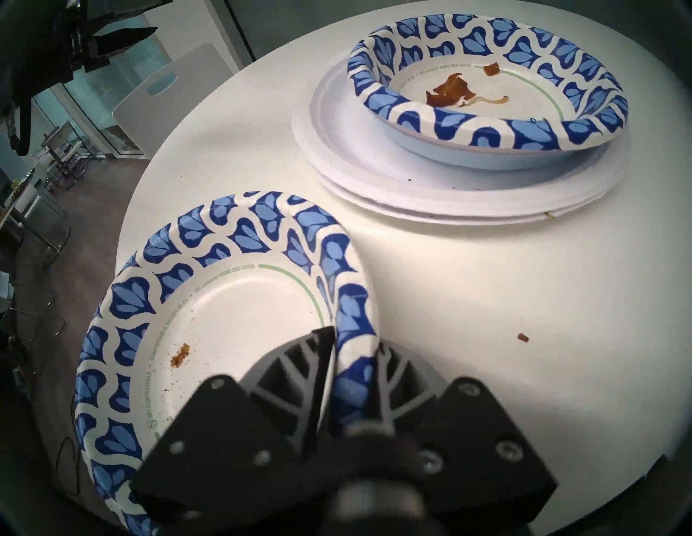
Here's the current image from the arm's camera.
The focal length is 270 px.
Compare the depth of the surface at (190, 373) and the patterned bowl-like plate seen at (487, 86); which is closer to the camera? The surface at (190, 373)
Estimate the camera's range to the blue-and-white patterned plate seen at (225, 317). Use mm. Approximately 166 mm
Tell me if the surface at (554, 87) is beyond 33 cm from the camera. Nope
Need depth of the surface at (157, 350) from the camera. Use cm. Approximately 16.3 cm
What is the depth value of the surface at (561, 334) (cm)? Approximately 10.6 cm
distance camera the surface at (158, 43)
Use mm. Approximately 1030 mm
